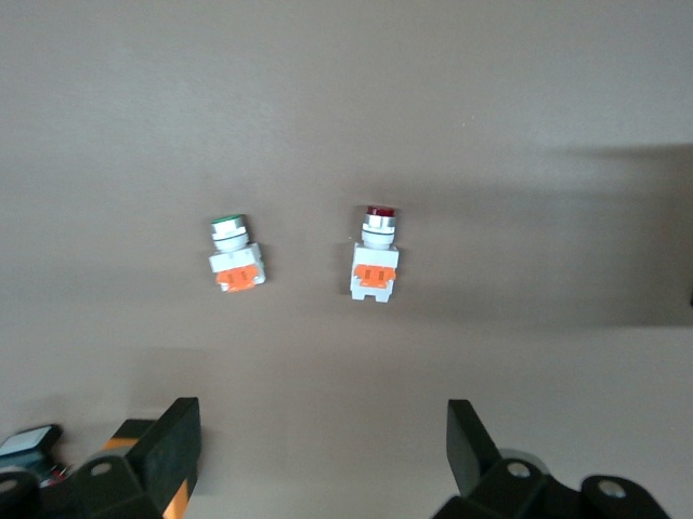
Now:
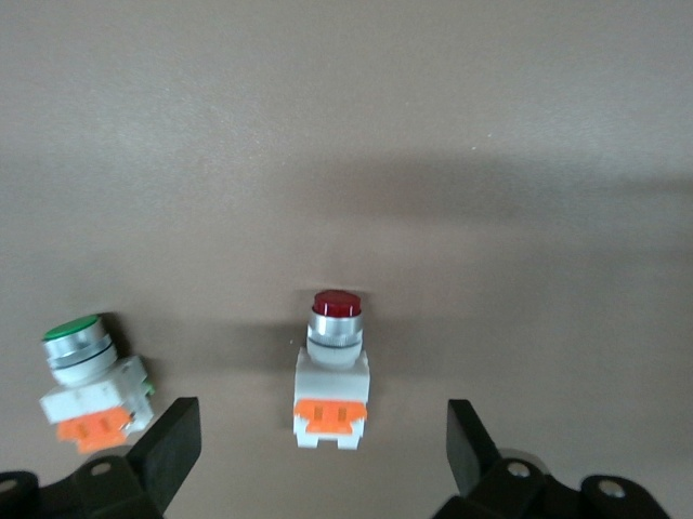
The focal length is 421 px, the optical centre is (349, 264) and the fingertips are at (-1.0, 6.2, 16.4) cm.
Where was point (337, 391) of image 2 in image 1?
[379, 260]
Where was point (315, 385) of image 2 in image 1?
[366, 256]
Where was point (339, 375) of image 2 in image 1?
[381, 251]
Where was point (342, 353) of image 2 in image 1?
[383, 237]
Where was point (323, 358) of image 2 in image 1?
[371, 240]
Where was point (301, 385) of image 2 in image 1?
[358, 256]
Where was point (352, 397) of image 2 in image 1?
[387, 265]
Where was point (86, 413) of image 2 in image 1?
[233, 267]
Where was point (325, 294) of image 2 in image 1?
[374, 206]
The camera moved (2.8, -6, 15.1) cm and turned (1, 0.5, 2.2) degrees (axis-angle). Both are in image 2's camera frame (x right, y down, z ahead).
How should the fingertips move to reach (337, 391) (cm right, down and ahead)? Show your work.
Same point in image 1: (379, 260)
Lens distortion: small
Corrected for the turn = (379, 260) rotated by (-1, -0.5, -2.2) degrees = (375, 266)
Shift in y = 266 - 391 = -125 px
Pixels from centre = 266 - 264 = 2 px
Depth = (focal length × move down - pixels from centre × move ahead) / shift = (421 × (-6) - 2 × 15.1) / (-125) = (-2526 - 30.2) / (-125) = -2556.2 / (-125) = 20.4 cm
Right of the camera = (x - centre x) × depth / focal length = (337 - 349) × 20.4 / 421 = -0.6 cm
Down from the camera = (y - centre y) × depth / focal length = (391 - 264) × 20.4 / 421 = 6.2 cm
Offset = (right, down, depth) - fingertips = (-0.6, 6.2, 20.4) - (-1.0, 6.2, 16.4) = (0.4, 0.0, 4.0) cm
Is that point where the fingertips would close? no
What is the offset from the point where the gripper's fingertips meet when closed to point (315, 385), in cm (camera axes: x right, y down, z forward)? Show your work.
Same point in image 1: (366, 256)
Lens distortion: small
Corrected for the turn = (366, 256) rotated by (-1, -0.5, -2.2) degrees = (362, 263)
Shift in y = 263 - 385 = -122 px
Pixels from centre = 263 - 264 = -1 px
Depth = (focal length × move down - pixels from centre × move ahead) / shift = (421 × (-6) - (-1) × 15.1) / (-122) = (-2526 - (-15.1)) / (-122) = -2510.9 / (-122) = 20.6 cm
Right of the camera = (x - centre x) × depth / focal length = (315 - 349) × 20.6 / 421 = -1.7 cm
Down from the camera = (y - centre y) × depth / focal length = (385 - 264) × 20.6 / 421 = 5.9 cm
Offset = (right, down, depth) - fingertips = (-1.7, 5.9, 20.6) - (-1.0, 6.2, 16.4) = (-0.7, -0.3, 4.2) cm
Is that point where the fingertips would close? no
